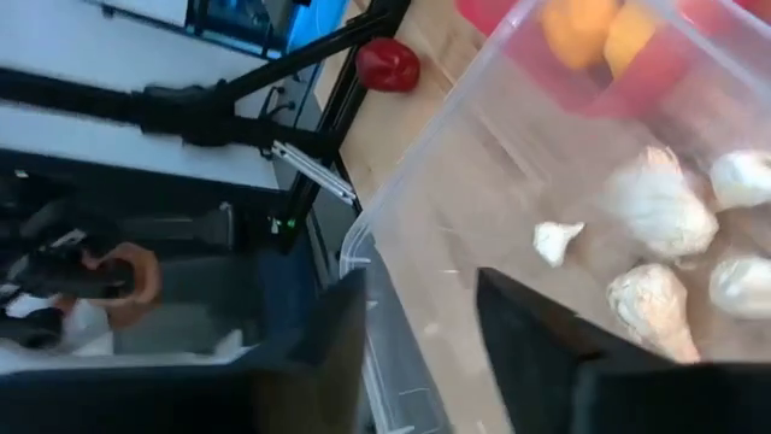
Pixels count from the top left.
Prompt: If the gripper moved a little to the left in this view, would it get closer to the small whitish garlic-like bulb at (740, 279)?
Response: no

Prompt: Splitting the photo down the middle, which half would be wrong to throw away if the small whitish garlic-like bulb at (740, 279) is needed, right or left?
Response: right

